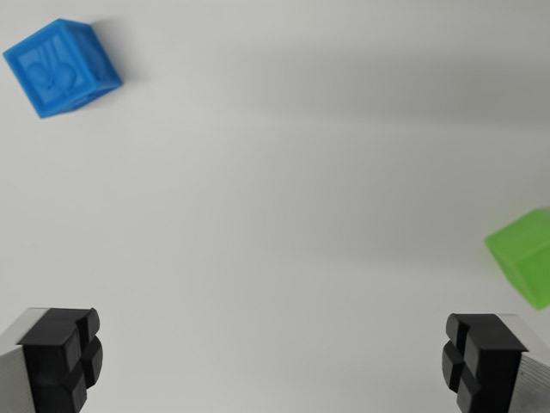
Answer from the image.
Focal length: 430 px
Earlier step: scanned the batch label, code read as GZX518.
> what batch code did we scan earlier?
The batch code scanned earlier was GZX518.
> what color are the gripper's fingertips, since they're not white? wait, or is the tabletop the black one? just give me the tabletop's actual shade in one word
Grey
> Work out how far the green cube at x=524, y=254 is from the blue cube at x=63, y=67.
A straight line from the green cube at x=524, y=254 to the blue cube at x=63, y=67 would be 38.3 centimetres long.
> Tell me how far into the scene the spot at pixel x=357, y=126 sits, measured from the camera.
From the viewpoint of this photo, the spot at pixel x=357, y=126 is 37.7 centimetres away.
> I want the one farther from the camera, the spot at pixel x=179, y=336 or the blue cube at x=63, y=67.
Of the spot at pixel x=179, y=336 and the blue cube at x=63, y=67, the more distant from the viewpoint is the spot at pixel x=179, y=336.
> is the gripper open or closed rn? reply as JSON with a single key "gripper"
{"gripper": "open"}
> Roughly how much farther back than the green cube at x=524, y=254 is the spot at pixel x=34, y=231?
Depth-wise, the spot at pixel x=34, y=231 exceeds the green cube at x=524, y=254 by 6.8 centimetres.
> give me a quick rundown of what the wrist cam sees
A blue cube sits at the upper left and a green one is partly cut off at the right edge, both on a plain light grey surface. The two black gripper fingertips show at the bottom left and bottom right, with nothing between them.
